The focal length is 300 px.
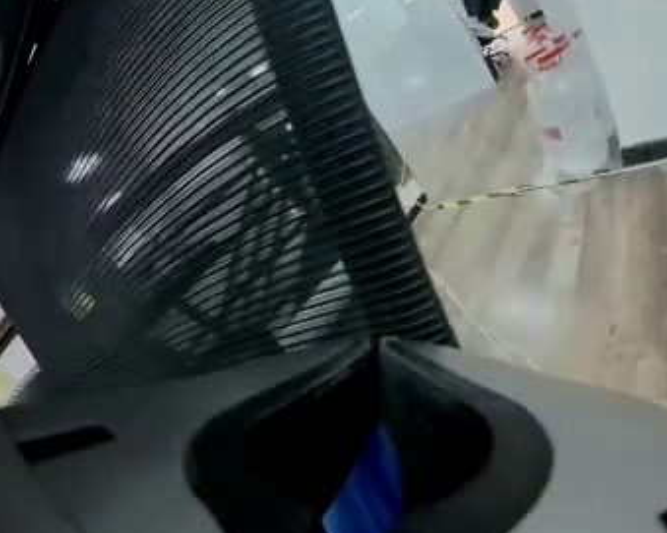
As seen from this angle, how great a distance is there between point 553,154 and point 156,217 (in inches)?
53.83

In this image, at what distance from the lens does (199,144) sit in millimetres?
142

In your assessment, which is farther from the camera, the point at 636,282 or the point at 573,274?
the point at 573,274

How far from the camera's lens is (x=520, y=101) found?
1843 mm

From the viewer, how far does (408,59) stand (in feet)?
8.961

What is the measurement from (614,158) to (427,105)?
8.909 ft

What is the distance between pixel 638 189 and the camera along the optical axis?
0.726m

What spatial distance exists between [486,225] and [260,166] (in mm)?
1319

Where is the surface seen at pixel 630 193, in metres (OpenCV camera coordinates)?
(1.073, -0.206, 0.748)

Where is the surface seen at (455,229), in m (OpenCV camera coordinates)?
(0.593, -0.168, 1.368)

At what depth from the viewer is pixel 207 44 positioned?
0.394 feet

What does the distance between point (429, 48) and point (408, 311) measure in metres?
3.432

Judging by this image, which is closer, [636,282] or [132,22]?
[132,22]

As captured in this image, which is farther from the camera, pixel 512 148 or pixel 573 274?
pixel 512 148

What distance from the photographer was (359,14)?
2.590 m

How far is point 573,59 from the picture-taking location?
0.706 meters

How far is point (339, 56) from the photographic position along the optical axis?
0.099 m

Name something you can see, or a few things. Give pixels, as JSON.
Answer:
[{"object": "cloth", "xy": [372, 494]}]
